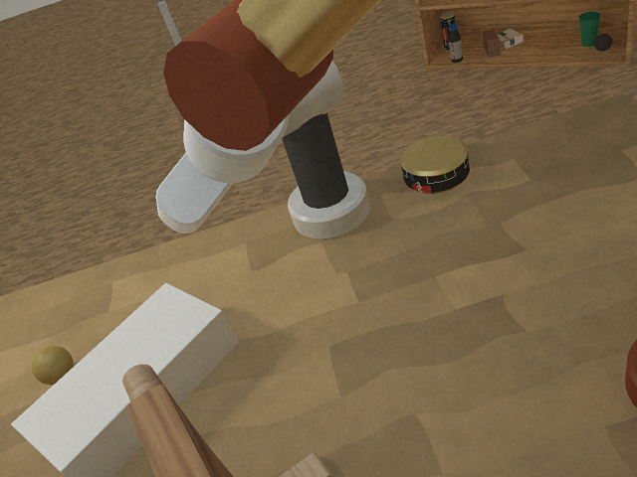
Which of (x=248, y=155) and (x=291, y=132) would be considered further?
(x=291, y=132)

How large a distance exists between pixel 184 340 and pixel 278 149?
164.1cm

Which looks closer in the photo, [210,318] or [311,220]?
[210,318]

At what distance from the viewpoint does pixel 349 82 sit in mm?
2450

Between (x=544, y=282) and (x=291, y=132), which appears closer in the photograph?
(x=544, y=282)

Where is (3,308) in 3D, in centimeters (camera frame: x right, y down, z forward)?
(-42.3, 9.4, 83.5)

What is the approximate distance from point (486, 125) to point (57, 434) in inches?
67.15

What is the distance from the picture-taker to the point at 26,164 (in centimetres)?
264.8

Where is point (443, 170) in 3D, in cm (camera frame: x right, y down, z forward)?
(15.2, -8.3, 75.9)

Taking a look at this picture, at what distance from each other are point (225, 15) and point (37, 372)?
51.7cm

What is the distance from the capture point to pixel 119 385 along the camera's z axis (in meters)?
0.601

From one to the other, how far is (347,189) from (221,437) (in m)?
0.335

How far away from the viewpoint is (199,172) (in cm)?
46.3

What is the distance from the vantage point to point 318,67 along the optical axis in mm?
334

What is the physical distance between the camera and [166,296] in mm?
682

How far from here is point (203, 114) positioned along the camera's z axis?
1.069 feet

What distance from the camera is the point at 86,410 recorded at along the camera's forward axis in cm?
58.7
